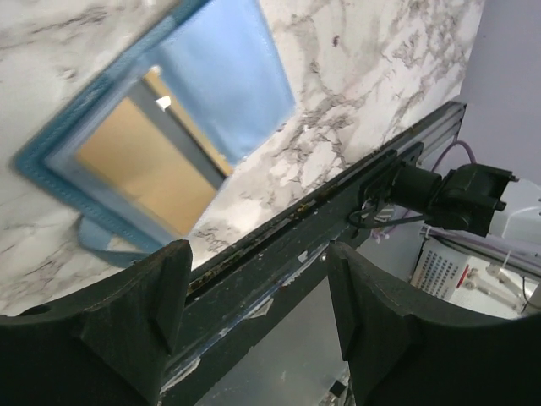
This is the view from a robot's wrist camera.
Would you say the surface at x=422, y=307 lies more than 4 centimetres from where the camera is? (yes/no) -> yes
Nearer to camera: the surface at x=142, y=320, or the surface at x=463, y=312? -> the surface at x=463, y=312
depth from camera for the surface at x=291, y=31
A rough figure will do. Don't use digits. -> twenty-four centimetres
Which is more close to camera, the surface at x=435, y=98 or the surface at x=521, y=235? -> the surface at x=521, y=235
